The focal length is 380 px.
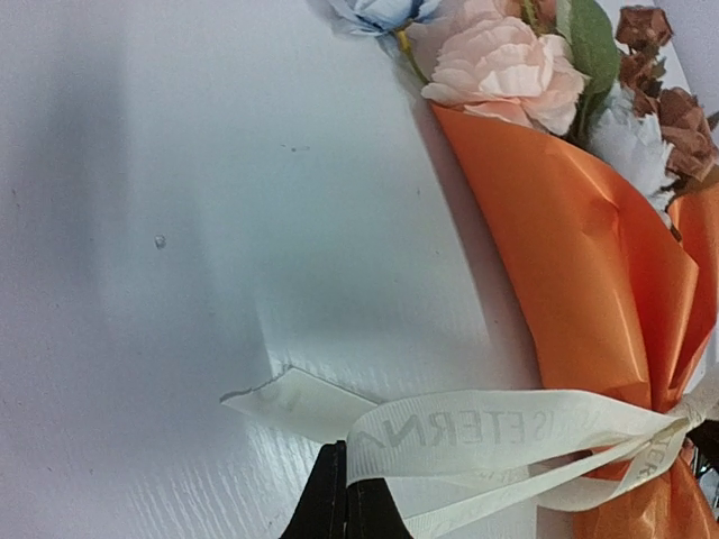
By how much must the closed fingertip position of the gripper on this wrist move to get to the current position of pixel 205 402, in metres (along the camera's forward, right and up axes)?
(0.030, -0.052, 0.002)

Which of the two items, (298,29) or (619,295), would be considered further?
(298,29)

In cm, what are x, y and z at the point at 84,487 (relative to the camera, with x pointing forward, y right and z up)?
(10.1, -9.8, -8.4)

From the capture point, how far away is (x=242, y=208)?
5.30 inches

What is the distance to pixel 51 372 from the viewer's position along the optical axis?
4.01 inches

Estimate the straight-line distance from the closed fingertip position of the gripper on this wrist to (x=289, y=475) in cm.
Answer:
5.7

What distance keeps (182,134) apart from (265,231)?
0.049m

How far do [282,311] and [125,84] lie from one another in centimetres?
10.7

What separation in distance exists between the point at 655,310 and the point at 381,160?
0.139 meters

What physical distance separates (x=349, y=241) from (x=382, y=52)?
3.76 inches

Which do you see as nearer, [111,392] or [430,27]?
[111,392]

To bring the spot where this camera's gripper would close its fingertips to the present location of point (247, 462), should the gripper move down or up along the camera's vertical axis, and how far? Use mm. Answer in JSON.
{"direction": "down", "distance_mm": 24}

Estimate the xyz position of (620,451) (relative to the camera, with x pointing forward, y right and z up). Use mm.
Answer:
(138, 132, -92)

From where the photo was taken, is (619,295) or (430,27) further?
(430,27)

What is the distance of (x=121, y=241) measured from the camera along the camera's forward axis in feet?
0.382

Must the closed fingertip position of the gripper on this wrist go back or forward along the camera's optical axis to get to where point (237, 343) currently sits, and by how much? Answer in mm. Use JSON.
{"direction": "forward", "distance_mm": 37}

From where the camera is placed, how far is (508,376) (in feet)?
0.597

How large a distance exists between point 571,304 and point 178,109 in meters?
0.173

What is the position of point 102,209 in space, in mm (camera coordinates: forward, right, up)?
(114, -86, 19)

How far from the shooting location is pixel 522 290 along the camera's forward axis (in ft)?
0.516

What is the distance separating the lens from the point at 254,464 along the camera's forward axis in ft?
0.422

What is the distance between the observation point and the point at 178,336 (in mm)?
122

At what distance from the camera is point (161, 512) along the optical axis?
112 mm

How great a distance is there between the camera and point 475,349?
0.173 m

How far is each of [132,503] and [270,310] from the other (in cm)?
9.5
